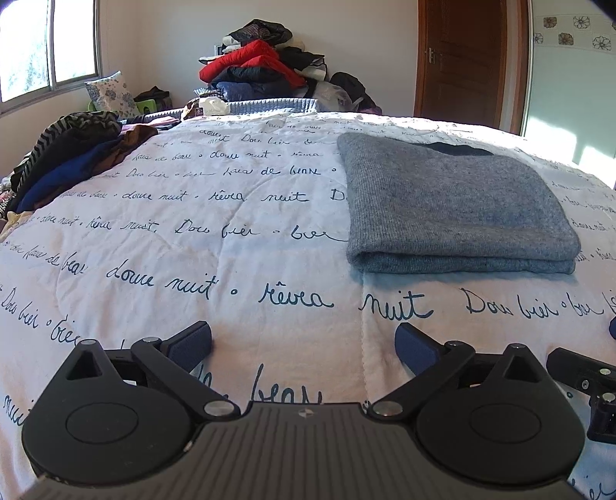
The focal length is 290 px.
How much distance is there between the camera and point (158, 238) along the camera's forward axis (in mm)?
224

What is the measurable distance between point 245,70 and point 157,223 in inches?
68.46

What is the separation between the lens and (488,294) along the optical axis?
161 millimetres

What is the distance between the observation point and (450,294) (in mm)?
165

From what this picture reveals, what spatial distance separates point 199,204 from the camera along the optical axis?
0.279 m

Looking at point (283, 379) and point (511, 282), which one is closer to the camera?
point (283, 379)

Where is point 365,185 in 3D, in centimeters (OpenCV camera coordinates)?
(4.5, -5.4, 20.4)

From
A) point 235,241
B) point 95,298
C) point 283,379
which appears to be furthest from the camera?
point 235,241

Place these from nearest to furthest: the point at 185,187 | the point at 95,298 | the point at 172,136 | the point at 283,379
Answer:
the point at 283,379 → the point at 95,298 → the point at 185,187 → the point at 172,136

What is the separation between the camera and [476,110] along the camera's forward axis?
2.080 metres

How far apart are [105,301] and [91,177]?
365mm

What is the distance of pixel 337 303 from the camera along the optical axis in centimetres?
16.8

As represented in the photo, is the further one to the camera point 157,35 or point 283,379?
point 157,35

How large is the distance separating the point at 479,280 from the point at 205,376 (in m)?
0.180

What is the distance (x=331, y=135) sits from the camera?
1.540 feet

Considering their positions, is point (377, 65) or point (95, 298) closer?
point (95, 298)

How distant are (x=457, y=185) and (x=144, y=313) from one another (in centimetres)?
25.4

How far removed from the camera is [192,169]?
1.196ft

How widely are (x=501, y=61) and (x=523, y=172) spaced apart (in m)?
2.846

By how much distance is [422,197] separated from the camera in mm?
207

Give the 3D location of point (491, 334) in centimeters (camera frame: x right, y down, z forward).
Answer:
(10.9, 4.4, 13.9)

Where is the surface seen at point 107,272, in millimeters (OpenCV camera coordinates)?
(-154, 11, 187)

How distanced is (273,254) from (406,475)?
0.581 ft
